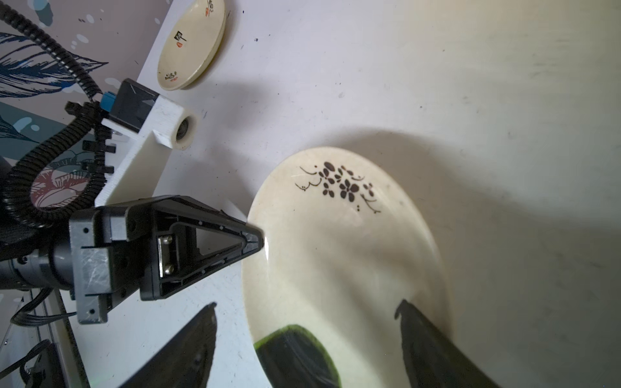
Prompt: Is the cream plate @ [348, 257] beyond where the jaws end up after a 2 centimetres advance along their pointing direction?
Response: yes

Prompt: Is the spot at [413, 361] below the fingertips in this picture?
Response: yes

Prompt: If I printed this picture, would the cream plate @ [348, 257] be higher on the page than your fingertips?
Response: yes

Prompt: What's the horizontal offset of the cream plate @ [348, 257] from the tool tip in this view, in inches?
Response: right: 0.9 inches

